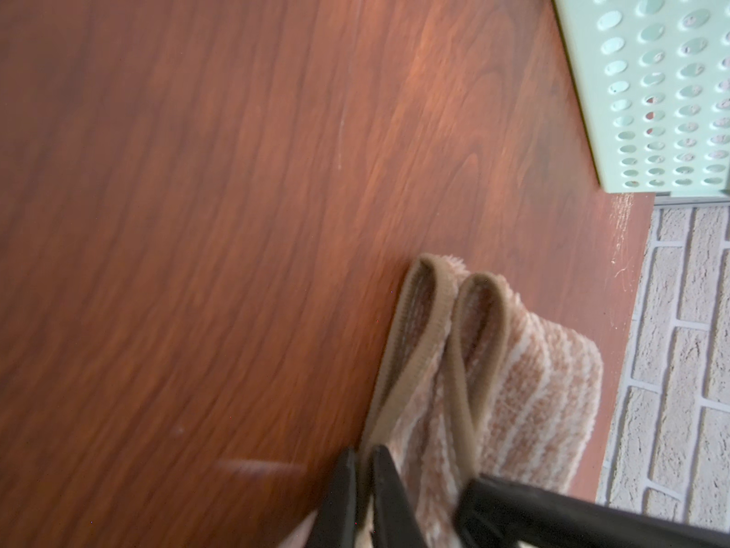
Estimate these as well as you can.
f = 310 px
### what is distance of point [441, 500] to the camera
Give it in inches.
3.6 inches

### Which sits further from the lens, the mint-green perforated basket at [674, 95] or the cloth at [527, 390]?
the mint-green perforated basket

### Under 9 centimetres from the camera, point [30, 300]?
yes

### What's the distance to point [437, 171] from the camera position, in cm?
11.1 centimetres

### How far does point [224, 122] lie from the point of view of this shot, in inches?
2.4 inches

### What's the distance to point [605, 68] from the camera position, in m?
0.178 metres

